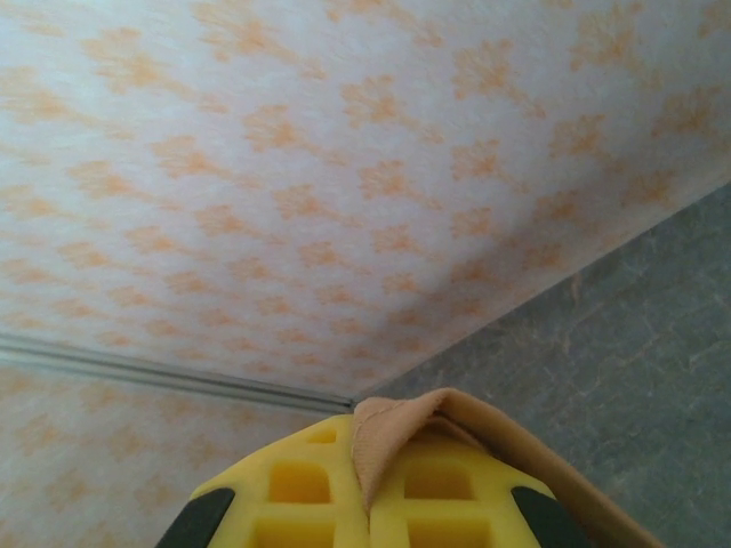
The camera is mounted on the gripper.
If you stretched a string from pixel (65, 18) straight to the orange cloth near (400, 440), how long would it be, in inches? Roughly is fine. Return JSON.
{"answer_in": 15}
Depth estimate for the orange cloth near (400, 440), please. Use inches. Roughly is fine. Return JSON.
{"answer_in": 3}
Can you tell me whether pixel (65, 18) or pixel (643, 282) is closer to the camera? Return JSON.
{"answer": "pixel (65, 18)"}
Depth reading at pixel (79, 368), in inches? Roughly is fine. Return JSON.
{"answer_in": 29}
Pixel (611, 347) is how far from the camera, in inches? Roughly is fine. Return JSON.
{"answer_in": 20}
